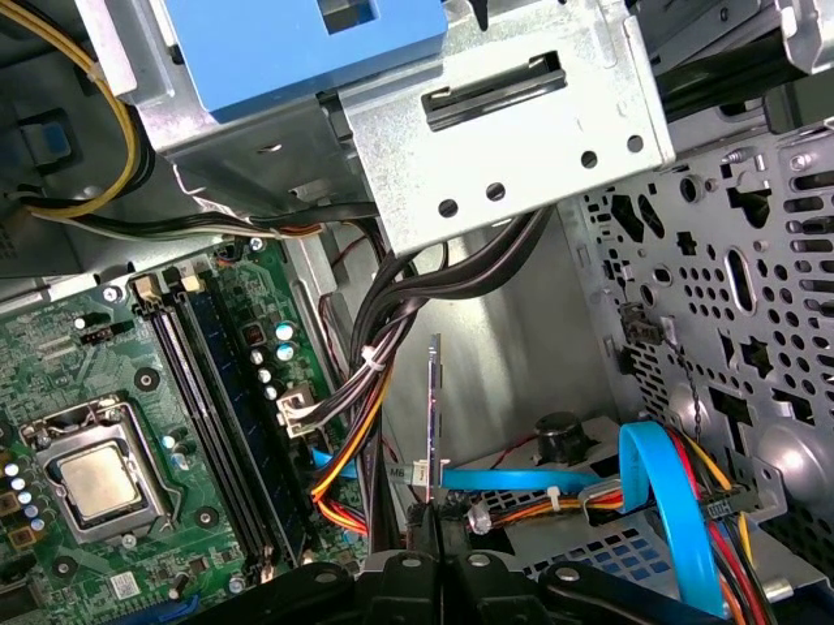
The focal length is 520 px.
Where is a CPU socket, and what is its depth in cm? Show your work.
Pixel: (111, 494)
Endpoints: (70, 407), (138, 536)
Apparent span = √((138 - 70)² + (536 - 407)²) = 146 px
Actual span ≈ 7.2 cm
Distance = focal length × actual span / apparent span = 520 × 7.2 / 146 = 25.6 cm
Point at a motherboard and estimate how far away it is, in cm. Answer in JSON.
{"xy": [154, 500], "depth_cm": 25.3}
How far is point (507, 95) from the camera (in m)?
0.107
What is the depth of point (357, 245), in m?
0.257
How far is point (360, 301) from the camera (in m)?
0.260
